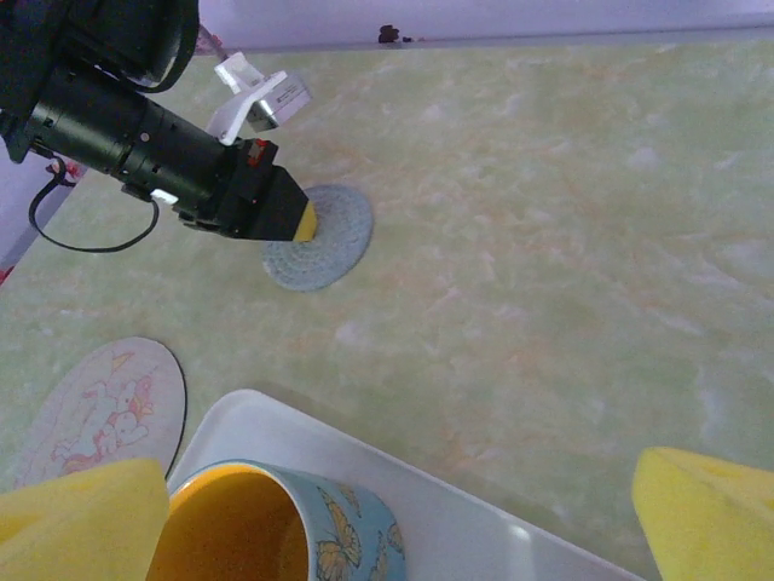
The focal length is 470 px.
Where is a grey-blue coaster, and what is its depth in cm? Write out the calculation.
Location: (302, 266)
Opposite edges: (283, 286), (359, 193)
Apparent span = √((359 - 283)² + (286 - 193)²) = 120 px
Physical span ≈ 10.3 cm
Distance from the camera = focal length · physical span / apparent span = 470 · 10.3 / 120 = 40.3 cm
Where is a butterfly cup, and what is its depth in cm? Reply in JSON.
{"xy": [248, 519], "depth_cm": 25.4}
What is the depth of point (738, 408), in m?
0.246
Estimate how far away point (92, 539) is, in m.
0.073
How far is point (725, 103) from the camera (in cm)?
32.9
